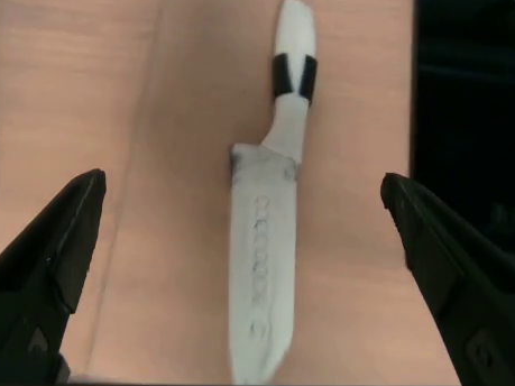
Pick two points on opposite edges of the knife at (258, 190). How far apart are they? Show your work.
Real span ≈ 4.6 cm
Edge pixels: (232, 188), (296, 193)
Span in the image = √((296 − 232)² + (193 − 188)²) = 64 px
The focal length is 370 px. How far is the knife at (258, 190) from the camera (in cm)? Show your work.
Distance = focal length × real span ÷ span in the image = 370 × 4.6 ÷ 64 = 26.6 cm
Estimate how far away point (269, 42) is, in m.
0.296
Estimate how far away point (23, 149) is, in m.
0.274
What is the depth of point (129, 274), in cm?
25.4
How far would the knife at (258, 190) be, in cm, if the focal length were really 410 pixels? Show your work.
Distance = focal length × real span ÷ span in the image = 410 × 4.6 ÷ 64 = 29.5 cm
